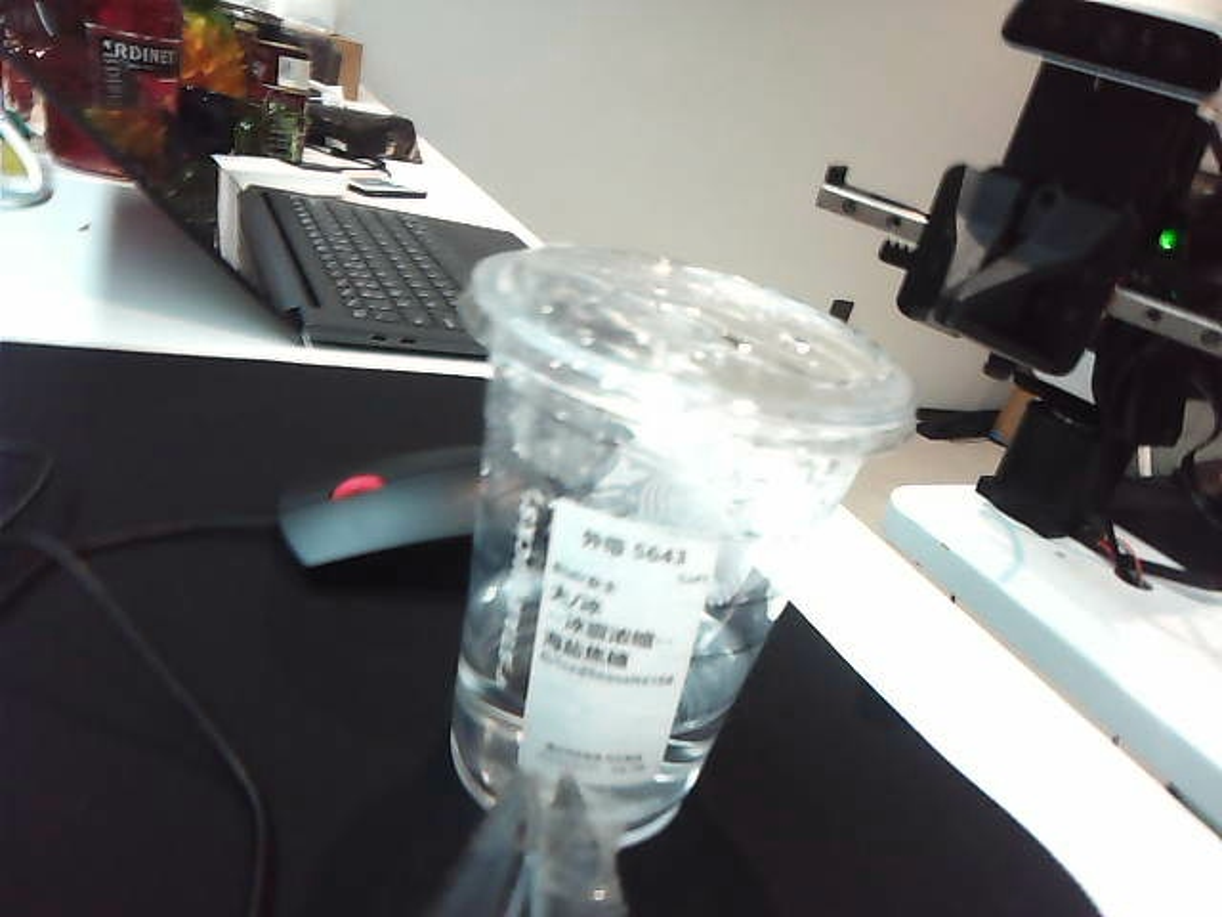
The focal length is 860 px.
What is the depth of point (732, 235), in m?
2.03
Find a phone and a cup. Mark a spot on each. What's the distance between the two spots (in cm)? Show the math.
Phone: pixel (367, 186), depth ≈ 79.8 cm
Cup: pixel (680, 415), depth ≈ 14.8 cm
Gap across the image ≈ 34.7 cm
Depth gap = 79.8 - 14.8 = 65.0 cm
Straight-line distance = √(gap across the image² + depth gap²) = √(34.7² + 65.0²) = 73.7 cm
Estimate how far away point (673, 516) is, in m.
0.16
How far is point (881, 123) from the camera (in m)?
2.08
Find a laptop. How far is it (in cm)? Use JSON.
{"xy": [363, 276], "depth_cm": 52.9}
